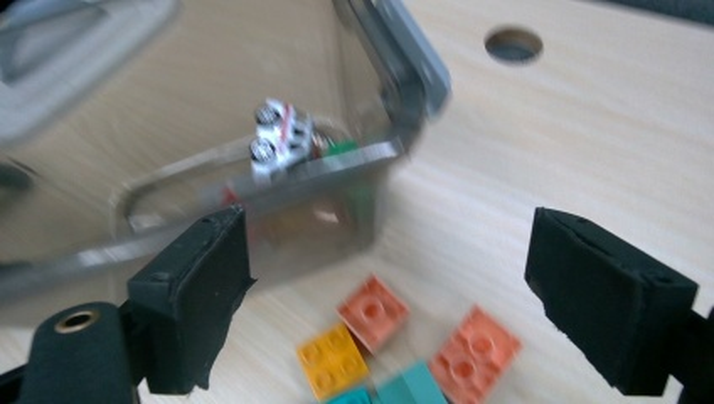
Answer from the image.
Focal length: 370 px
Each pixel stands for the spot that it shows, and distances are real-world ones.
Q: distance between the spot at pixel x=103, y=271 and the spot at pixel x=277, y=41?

0.302 m.

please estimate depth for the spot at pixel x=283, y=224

0.166 m.

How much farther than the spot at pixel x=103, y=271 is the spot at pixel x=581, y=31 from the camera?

0.201 m.

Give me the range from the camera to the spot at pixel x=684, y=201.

0.241 m.

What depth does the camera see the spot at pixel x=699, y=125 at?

0.266 m.

